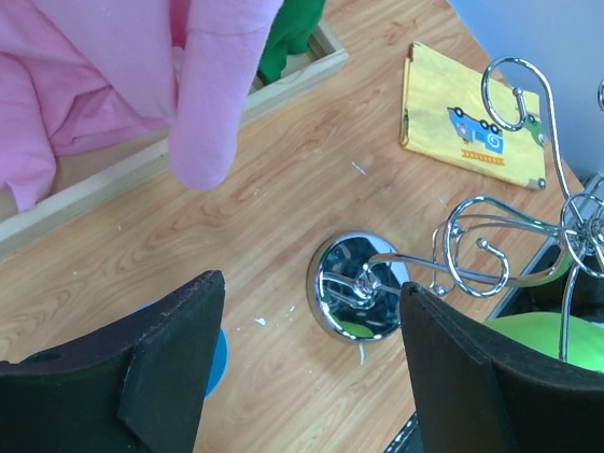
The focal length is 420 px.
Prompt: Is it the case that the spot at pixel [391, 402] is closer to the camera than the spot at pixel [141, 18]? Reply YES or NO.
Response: NO

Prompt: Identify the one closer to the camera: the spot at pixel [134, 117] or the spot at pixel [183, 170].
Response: spot at pixel [183, 170]

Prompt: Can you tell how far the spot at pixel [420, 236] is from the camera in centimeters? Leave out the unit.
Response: 60.7

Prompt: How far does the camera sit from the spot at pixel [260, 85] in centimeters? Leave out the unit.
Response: 55.5

